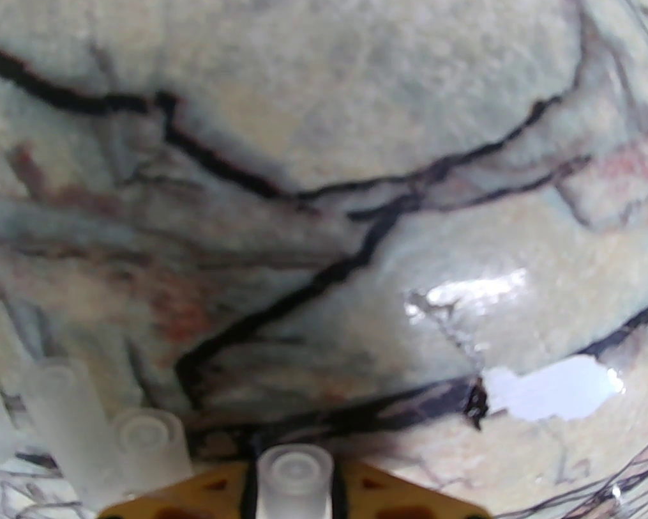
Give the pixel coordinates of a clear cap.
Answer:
(295, 501)

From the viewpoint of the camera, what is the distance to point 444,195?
0.066 m

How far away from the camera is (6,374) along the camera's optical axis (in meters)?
0.072

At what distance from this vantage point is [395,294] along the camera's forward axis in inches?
2.86

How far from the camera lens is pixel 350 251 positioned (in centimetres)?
6.9

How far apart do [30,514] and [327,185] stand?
14.4 centimetres

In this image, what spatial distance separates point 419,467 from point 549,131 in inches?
3.18

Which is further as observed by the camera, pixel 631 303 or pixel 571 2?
pixel 631 303

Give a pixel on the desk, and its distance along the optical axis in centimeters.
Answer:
(334, 111), 5.9 centimeters

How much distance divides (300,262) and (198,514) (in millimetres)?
50

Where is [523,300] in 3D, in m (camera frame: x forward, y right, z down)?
(0.077, 0.039, 0.008)

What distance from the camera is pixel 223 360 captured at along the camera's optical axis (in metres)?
0.075

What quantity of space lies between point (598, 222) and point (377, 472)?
0.223 feet

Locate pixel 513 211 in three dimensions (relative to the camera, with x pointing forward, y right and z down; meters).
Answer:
(0.069, 0.033, -0.008)

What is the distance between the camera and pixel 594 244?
7.3 cm

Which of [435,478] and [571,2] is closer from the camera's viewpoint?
[571,2]

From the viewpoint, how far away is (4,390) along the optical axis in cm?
7.4

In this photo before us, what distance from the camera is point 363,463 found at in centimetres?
8.3
